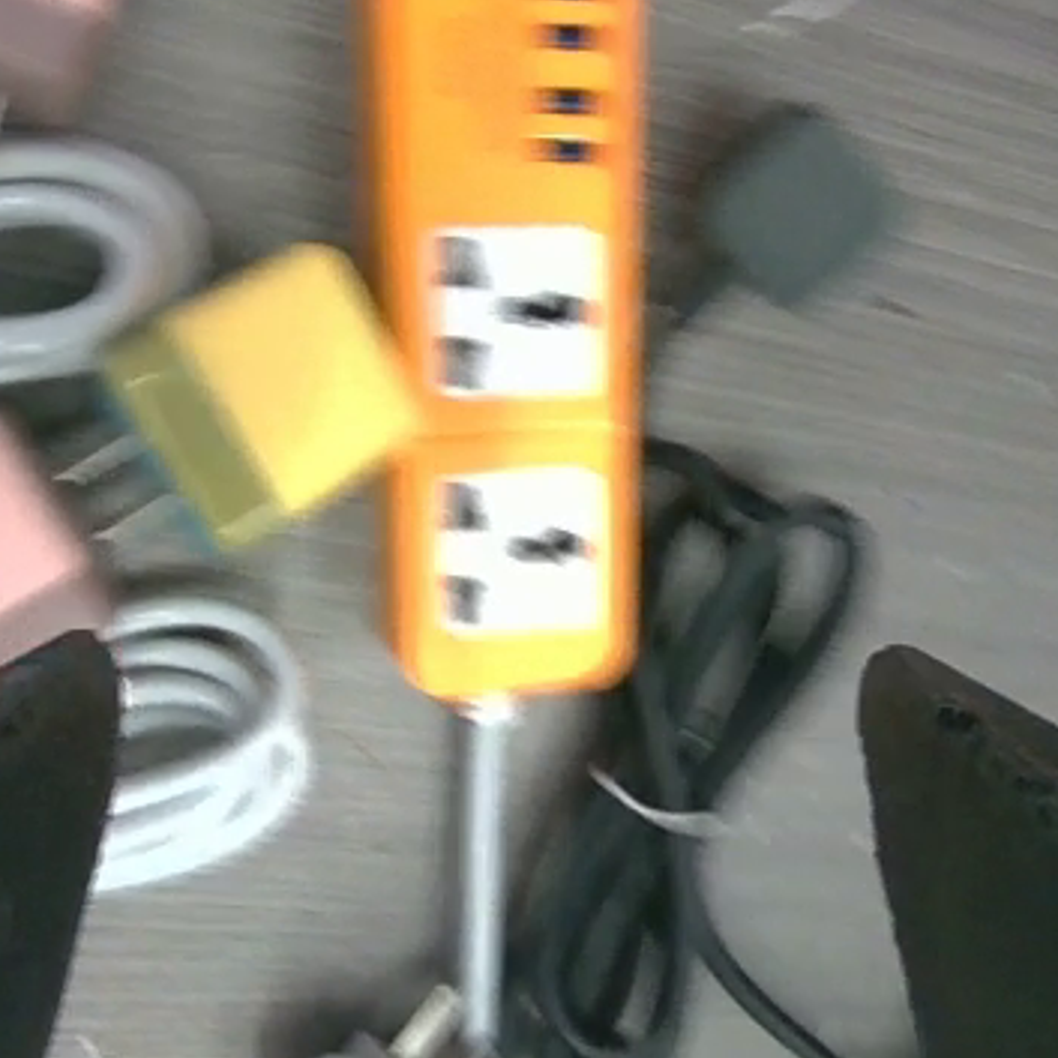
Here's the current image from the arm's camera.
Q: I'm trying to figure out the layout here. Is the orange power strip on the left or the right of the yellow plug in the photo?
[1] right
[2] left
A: 1
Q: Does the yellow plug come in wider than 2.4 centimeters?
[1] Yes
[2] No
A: 1
